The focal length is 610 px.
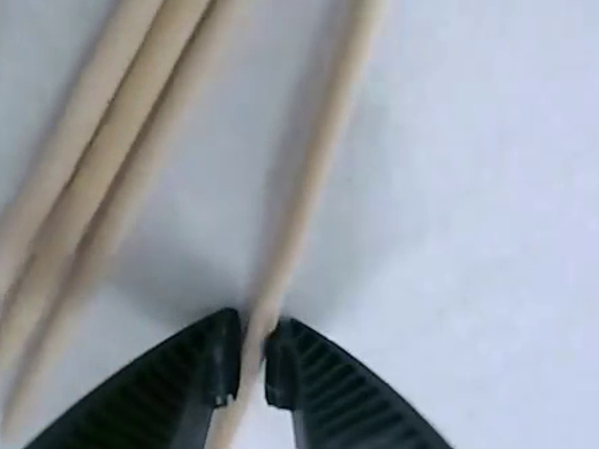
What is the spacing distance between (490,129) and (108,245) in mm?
82

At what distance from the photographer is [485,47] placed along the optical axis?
4.58 inches

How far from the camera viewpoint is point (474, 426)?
154 millimetres

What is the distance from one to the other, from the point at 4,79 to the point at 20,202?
0.03 metres

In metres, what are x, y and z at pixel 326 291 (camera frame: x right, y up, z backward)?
(0.006, -0.015, -0.137)

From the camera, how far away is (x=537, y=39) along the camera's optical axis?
0.381ft

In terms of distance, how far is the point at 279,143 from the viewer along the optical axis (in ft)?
0.40

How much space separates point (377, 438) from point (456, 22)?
0.07 m

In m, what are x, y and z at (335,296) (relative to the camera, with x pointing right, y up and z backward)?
(0.008, -0.016, -0.138)

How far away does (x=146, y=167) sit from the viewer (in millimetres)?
123

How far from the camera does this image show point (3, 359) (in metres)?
0.14

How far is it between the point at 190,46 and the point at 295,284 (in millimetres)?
56

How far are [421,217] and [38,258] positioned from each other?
8.3 centimetres

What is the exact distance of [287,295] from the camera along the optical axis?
0.450 ft

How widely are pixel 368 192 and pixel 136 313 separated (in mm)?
59

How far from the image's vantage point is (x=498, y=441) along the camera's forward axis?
15.5 cm

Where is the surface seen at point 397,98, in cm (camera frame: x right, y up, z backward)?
(1.9, 2.4, -12.0)

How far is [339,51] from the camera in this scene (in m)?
0.12
